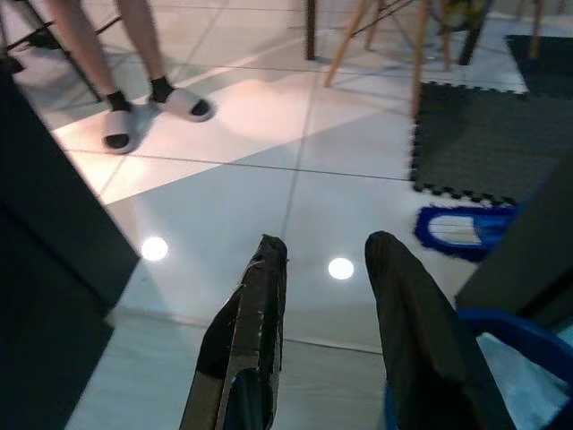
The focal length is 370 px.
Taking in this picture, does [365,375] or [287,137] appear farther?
[287,137]

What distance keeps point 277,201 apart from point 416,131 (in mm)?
506

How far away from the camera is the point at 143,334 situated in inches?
31.25

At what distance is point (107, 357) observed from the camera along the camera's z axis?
76.6 cm

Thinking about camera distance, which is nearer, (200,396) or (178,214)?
(200,396)

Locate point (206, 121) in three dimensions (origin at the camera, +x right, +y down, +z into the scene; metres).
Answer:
(-0.277, -0.317, 1.224)

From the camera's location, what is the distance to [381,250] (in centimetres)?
9.6

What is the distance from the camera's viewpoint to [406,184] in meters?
1.032

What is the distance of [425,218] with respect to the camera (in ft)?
3.089

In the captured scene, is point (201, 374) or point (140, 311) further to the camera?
point (140, 311)

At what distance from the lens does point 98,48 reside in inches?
41.45

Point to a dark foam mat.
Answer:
[474,134]

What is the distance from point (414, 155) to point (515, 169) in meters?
0.281

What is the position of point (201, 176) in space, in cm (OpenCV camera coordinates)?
(-25.4, -11.5, 106.5)

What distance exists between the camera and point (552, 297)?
48.8 cm

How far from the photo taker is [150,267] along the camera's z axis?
0.890 metres

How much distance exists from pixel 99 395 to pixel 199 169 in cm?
61.7

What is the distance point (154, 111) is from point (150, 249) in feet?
1.874
